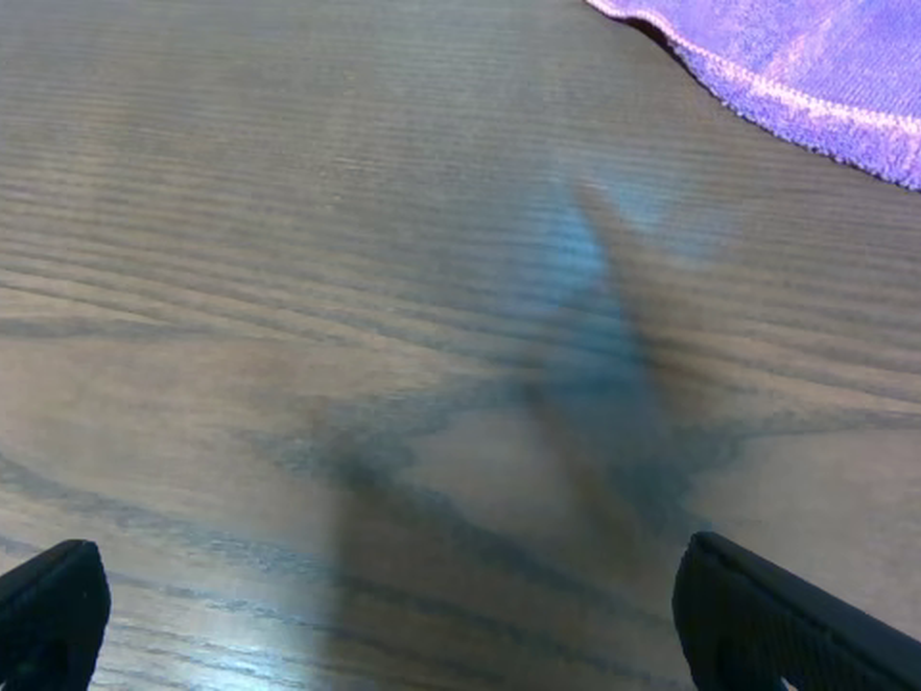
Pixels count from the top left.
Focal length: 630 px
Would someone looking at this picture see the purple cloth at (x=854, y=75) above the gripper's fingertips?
yes
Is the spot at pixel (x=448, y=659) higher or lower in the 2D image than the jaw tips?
lower
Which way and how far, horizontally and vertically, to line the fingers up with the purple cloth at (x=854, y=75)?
right 18.9 cm / up 6.1 cm
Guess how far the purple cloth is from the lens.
24.5 cm
